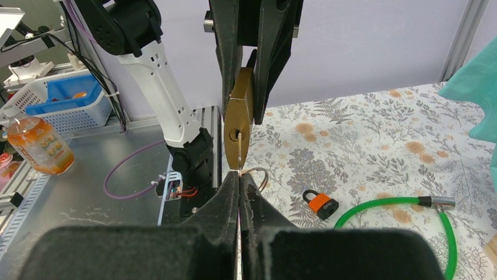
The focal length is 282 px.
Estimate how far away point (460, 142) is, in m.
0.643
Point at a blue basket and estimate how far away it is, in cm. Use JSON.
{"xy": [71, 101], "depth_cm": 81.8}
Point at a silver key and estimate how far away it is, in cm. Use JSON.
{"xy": [239, 147], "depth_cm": 18.5}
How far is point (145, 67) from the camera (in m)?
0.452
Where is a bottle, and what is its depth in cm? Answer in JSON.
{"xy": [38, 143], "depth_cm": 68.1}
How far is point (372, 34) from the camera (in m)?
0.773
